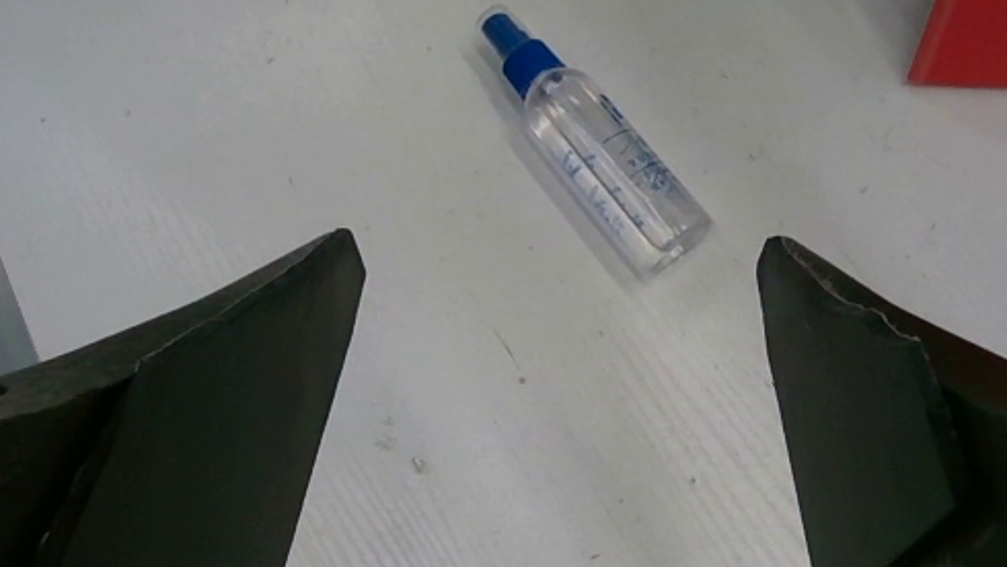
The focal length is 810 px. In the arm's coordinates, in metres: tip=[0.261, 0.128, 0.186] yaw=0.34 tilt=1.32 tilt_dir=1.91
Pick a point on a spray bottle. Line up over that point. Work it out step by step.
Spray bottle: pixel (594, 169)
Spot straight below the gripper: (575, 400)
Offset right in the image ~ 0.007 m
Offset up in the image ~ 0.090 m
Image right, in the arm's axes = (cos(yaw), sin(yaw)) = (cos(0.34), sin(0.34)) = (0.943, 0.333)
Image up, in the arm's axes = (-sin(yaw), cos(yaw)) = (-0.333, 0.943)
Move = offset right * image right + offset up * image up = 0.007 * (0.943, 0.333) + 0.090 * (-0.333, 0.943) = (-0.023, 0.087) m
New position = tip + move = (0.261, 0.128) + (-0.023, 0.087) = (0.238, 0.215) m
Length of the move = sqrt((-0.023)**2 + 0.087**2) = 0.090 m
Lined up before moving (within 0.02 m)? 0.090 >= 0.02, so no
